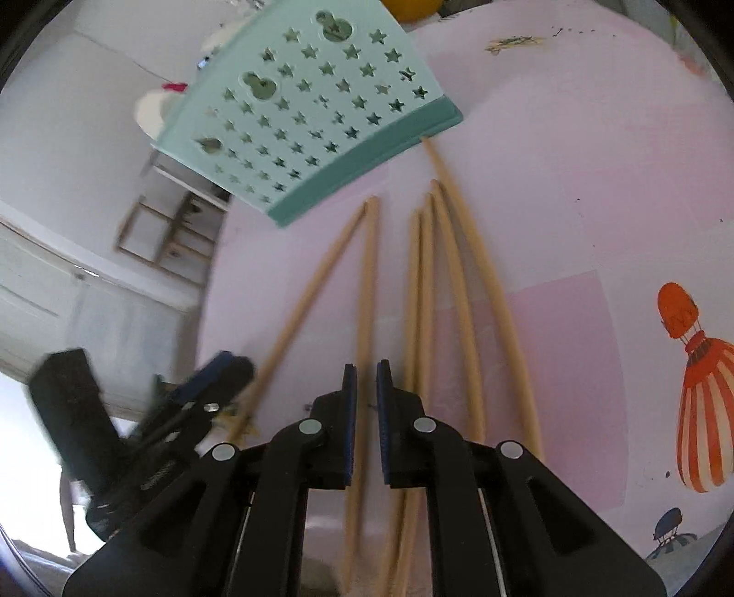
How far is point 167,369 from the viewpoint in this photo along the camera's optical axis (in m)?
1.600

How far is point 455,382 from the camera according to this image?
4.42 inches

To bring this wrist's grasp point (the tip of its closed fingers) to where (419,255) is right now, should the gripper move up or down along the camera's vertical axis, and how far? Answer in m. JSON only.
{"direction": "up", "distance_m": 0.062}

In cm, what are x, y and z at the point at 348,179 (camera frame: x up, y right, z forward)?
(9.2, -1.1, 19.4)

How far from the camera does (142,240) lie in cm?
132.2

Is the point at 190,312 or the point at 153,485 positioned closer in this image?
the point at 153,485

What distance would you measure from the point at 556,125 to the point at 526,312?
12.2 centimetres

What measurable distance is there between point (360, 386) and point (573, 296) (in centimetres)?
10.7

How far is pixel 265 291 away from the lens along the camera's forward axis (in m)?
0.221

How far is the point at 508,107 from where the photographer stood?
139mm

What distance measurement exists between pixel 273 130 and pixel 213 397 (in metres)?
0.163

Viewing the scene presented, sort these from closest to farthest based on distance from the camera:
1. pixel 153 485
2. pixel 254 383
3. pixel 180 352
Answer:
pixel 153 485 → pixel 254 383 → pixel 180 352

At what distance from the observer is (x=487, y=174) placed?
0.134 meters

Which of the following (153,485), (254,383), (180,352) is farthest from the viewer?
(180,352)

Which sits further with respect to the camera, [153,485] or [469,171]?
[469,171]

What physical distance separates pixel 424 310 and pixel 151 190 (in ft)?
6.715

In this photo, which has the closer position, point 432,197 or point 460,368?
point 460,368

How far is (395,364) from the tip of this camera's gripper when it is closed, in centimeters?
1.6

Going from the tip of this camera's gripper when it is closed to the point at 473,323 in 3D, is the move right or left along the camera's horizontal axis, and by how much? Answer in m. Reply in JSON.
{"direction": "right", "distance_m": 0.046}

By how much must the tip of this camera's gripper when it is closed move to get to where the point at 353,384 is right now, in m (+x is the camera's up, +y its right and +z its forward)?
(0.006, -0.005, -0.023)

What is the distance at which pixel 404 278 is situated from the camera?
145mm

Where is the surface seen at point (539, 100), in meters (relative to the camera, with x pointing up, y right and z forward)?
(0.138, 0.118, 0.125)

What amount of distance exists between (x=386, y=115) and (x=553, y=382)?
0.170 metres

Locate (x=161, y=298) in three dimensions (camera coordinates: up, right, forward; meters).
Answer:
(0.038, -1.368, 1.561)

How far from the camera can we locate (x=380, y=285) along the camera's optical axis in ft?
0.504

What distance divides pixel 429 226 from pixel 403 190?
3.8 centimetres

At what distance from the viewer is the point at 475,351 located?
110 millimetres
